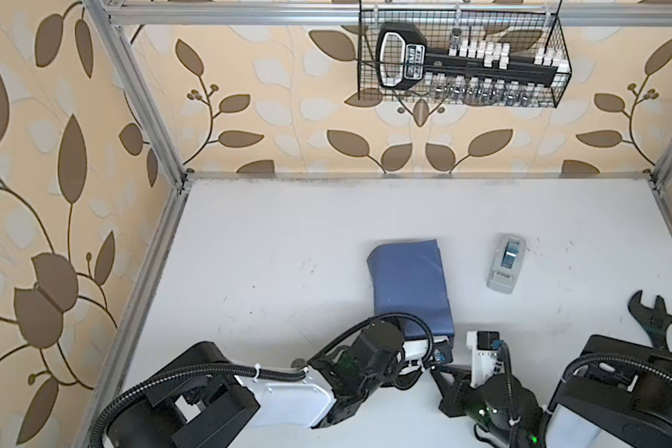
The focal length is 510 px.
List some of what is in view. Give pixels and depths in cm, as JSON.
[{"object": "black socket set holder", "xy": [405, 61], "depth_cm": 85.8}, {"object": "black adjustable wrench", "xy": [655, 321], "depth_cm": 96.7}]
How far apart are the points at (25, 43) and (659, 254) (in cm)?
122.7
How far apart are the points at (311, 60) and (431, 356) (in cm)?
62.7
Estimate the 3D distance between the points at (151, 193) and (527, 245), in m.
0.846
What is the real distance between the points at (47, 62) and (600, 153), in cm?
112.5
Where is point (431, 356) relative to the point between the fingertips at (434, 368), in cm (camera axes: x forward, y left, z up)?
-13.3, 1.6, 5.5
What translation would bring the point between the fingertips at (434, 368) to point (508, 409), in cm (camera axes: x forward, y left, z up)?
-21.2, -8.2, 0.3
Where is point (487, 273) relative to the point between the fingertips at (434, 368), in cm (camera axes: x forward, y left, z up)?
12.8, -12.1, 15.8
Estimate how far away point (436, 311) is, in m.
0.935
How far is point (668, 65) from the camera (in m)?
1.027
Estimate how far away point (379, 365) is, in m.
0.709
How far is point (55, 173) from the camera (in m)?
0.835
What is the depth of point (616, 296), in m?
1.006
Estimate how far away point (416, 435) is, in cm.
85.0
